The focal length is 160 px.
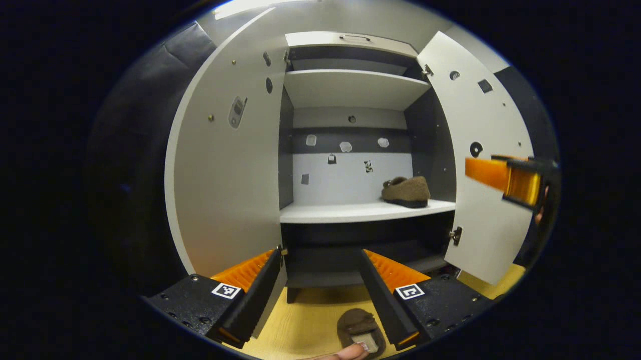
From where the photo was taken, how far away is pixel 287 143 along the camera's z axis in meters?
0.49

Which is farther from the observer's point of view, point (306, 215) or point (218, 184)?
point (306, 215)

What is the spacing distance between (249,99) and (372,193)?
0.54m

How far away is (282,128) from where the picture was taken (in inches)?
16.64

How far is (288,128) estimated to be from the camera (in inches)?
19.43

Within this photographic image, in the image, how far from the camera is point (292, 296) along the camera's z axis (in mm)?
341

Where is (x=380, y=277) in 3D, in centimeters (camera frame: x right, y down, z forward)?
(4.4, 7.8, 9.2)

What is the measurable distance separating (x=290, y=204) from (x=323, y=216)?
0.24 metres

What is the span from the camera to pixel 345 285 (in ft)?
1.01

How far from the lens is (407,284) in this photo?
0.243 feet

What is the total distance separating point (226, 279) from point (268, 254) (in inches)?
2.42

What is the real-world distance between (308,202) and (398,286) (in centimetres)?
54.2

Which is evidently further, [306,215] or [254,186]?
[306,215]

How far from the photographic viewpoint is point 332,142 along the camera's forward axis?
0.58 meters

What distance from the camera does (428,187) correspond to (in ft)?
1.50

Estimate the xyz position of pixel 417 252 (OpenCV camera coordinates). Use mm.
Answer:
(313, 253, 401)

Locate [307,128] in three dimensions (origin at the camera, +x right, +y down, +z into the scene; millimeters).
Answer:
(-48, -241, 583)

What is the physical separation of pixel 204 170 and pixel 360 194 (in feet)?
1.80

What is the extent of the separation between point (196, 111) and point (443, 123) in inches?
20.99

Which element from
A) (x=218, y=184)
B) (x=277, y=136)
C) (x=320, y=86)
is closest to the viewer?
(x=218, y=184)

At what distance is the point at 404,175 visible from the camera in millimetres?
579

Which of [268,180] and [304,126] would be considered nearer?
[268,180]

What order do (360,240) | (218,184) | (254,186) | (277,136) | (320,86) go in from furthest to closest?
(360,240)
(320,86)
(277,136)
(254,186)
(218,184)
